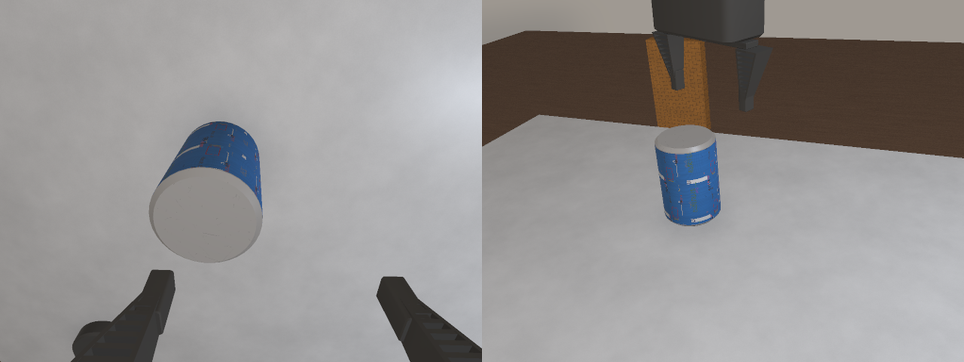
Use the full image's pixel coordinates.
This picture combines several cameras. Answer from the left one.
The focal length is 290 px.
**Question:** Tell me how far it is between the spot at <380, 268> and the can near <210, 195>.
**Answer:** About 26.4 centimeters

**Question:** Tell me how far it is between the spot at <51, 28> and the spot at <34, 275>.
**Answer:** About 29.1 centimeters

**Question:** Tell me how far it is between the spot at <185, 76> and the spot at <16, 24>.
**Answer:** About 14.0 centimeters

